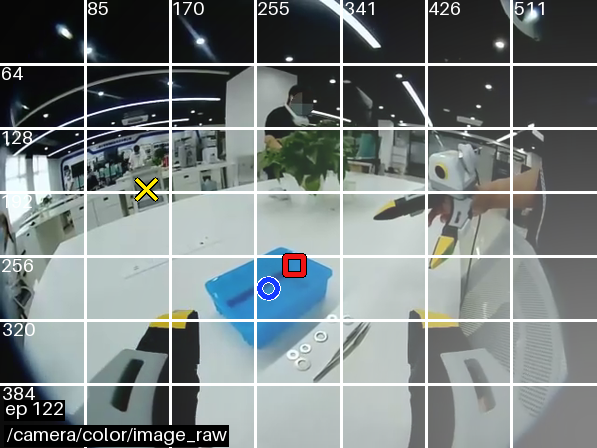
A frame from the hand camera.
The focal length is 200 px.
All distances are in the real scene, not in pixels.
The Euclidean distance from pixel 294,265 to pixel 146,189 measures 98 inches.
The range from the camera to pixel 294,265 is 14 inches.
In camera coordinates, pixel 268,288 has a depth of 13 inches.
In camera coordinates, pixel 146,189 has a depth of 73 inches.
